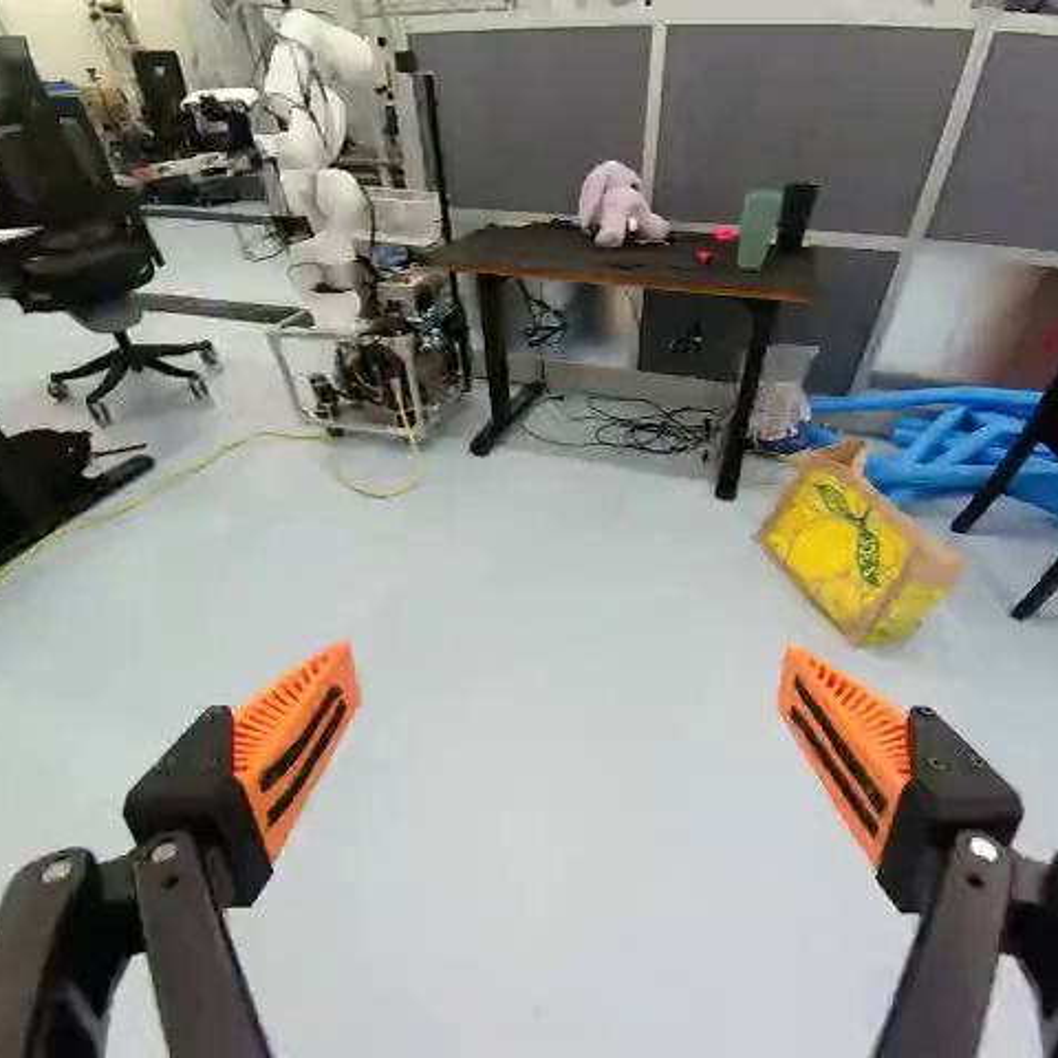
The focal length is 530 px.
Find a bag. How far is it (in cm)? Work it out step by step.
Location: (836, 534)
Edges: (797, 476), (920, 621)
Size in pixels = sqrt((920 - 797)^2 + (621 - 476)^2) = 190 px
Actual size ≈ 44.0 cm
Distance from the camera = focal length * actual size / size in pixels = 530 * 44.0 / 190 = 122.7 cm
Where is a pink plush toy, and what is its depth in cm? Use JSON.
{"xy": [616, 210], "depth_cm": 151.7}
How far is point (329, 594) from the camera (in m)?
1.362
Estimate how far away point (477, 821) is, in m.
0.945
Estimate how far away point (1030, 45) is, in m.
1.262
